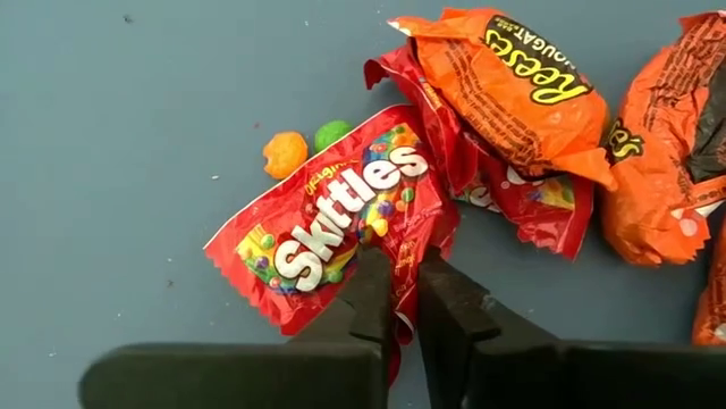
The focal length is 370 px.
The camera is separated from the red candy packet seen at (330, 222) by four inches.
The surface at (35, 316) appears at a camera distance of four inches.
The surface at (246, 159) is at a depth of five inches.
